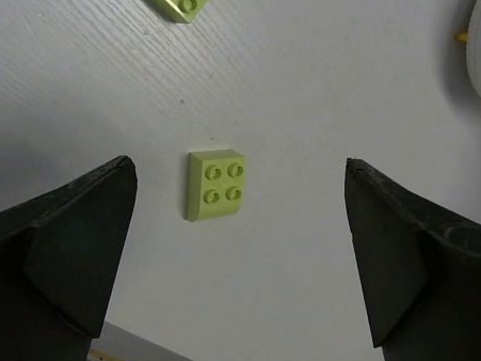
Input: How far the fingers are from the lime brick located at x=217, y=184?
Output: The distance from the fingertips to the lime brick located at x=217, y=184 is 121 millimetres.
